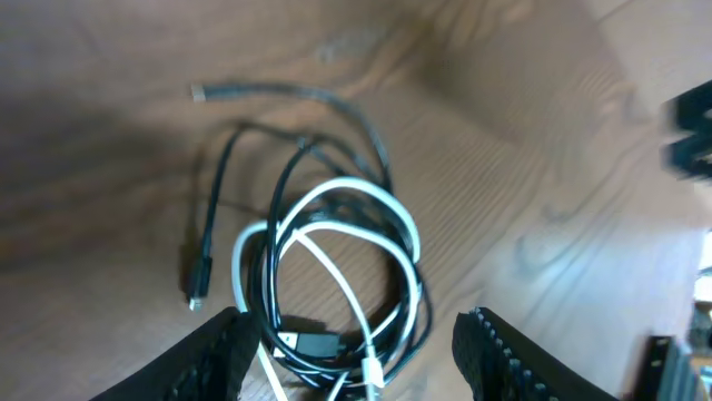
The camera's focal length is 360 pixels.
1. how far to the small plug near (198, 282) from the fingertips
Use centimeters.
12.2 centimeters
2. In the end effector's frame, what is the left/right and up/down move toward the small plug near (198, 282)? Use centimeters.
left 8.2 centimeters, down 4.7 centimeters
